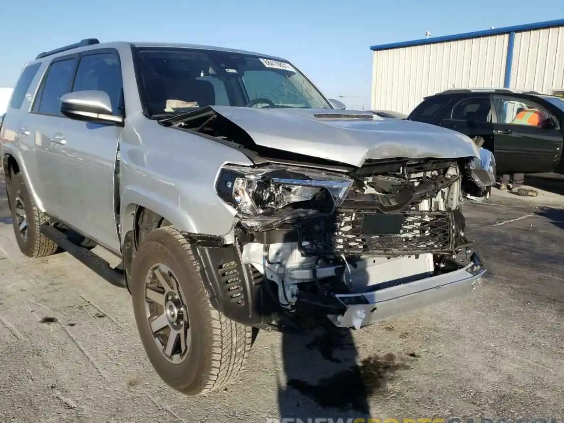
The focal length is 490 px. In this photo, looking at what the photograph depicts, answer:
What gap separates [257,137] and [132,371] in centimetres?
169

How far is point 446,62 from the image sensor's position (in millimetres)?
17461

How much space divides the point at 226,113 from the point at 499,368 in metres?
2.28

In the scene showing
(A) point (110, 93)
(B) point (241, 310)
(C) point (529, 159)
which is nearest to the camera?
(B) point (241, 310)

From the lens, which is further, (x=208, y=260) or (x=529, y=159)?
(x=529, y=159)

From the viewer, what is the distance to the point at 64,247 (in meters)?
4.22

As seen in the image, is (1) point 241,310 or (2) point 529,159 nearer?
(1) point 241,310

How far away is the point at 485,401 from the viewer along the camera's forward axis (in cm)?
270

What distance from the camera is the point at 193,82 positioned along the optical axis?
3.52 metres

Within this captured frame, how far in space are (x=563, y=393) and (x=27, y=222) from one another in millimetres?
4988

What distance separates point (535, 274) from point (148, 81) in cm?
399

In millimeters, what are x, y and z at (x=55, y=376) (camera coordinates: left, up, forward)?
(1379, -1003, 2934)

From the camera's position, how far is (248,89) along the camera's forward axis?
381 cm

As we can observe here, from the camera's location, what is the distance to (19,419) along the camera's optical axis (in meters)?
2.52

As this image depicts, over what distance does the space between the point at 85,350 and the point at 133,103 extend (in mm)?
1678

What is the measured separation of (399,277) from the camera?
2.91 meters

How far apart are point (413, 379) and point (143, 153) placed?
2098 mm

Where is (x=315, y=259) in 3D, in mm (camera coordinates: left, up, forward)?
(-171, -248, 2513)

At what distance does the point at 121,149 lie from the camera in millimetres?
3090

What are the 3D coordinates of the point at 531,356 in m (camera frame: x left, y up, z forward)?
(-1.63, -0.95, 3.20)

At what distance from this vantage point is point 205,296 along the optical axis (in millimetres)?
2382

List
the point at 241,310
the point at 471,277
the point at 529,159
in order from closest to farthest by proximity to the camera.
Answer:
the point at 241,310, the point at 471,277, the point at 529,159

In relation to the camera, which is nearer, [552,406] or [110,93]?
[552,406]
